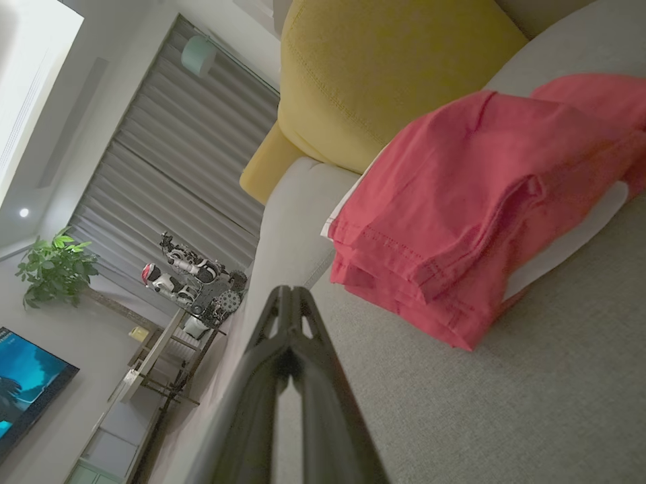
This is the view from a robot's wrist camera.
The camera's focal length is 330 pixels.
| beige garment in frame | False |
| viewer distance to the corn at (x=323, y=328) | Not in this picture |
| red garment position in the image | (x=496, y=201) |
| measured depth of the point at (x=131, y=152) | 11.5 ft |
| the plant at (x=54, y=272) observed depth | 9.5 ft |
| the point at (x=176, y=232) compared to the point at (x=518, y=168), nearer | The point at (x=518, y=168) |
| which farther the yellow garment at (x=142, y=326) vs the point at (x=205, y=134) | Can't see any yellow garment |
